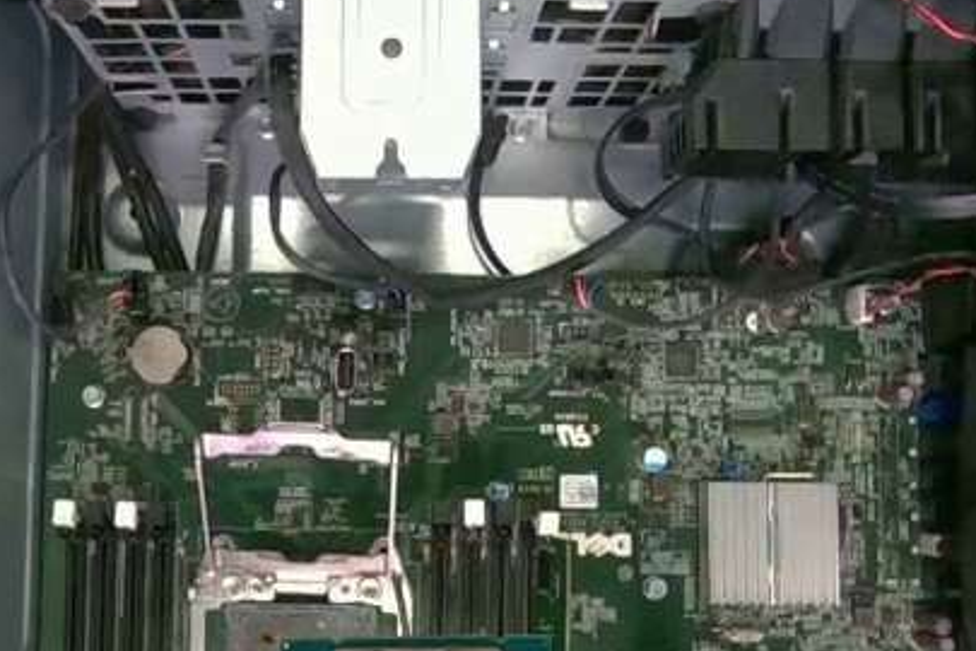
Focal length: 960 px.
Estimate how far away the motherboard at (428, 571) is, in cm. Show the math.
Real size: about 30.0 cm
Endpoints: (45, 564), (922, 581)
Size in the image = sqrt((922 - 45)^2 + (581 - 564)^2) = 877 px
Depth = focal length * real size / size in the image = 960 * 30.0 / 877 = 32.8 cm
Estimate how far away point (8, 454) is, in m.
0.305
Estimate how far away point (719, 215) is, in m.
0.332
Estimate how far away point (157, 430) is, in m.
0.332
